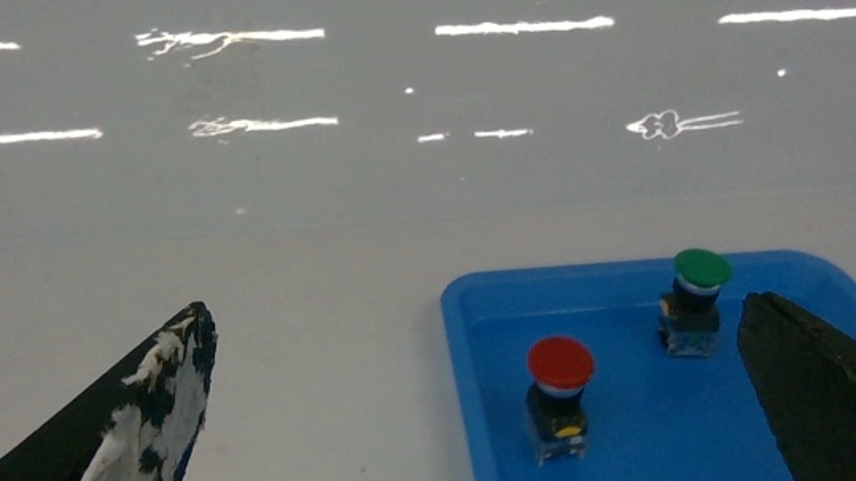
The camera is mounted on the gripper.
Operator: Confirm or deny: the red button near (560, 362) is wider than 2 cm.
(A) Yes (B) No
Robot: A
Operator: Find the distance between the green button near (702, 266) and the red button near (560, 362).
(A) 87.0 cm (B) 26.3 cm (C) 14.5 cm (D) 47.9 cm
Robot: C
